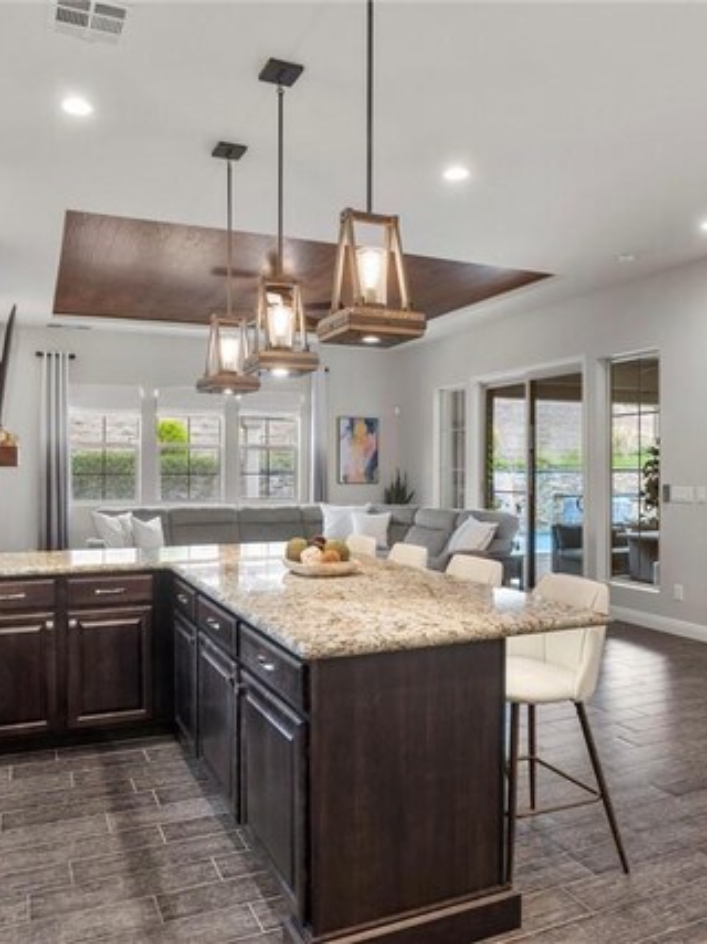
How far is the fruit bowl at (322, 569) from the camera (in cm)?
304.0
